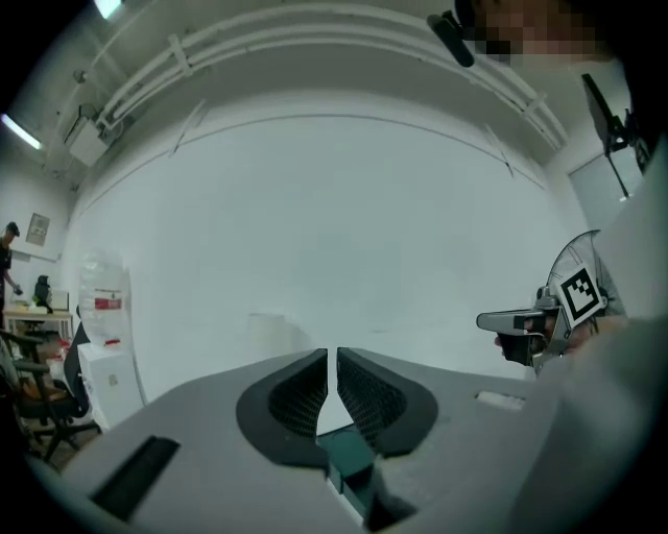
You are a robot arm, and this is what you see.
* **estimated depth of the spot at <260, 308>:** 21 inches.
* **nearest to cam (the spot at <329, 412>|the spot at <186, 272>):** The spot at <329, 412>.
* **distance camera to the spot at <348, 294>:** 21 inches.
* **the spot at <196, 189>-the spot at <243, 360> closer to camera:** The spot at <243, 360>.
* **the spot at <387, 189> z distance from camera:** 24 inches.
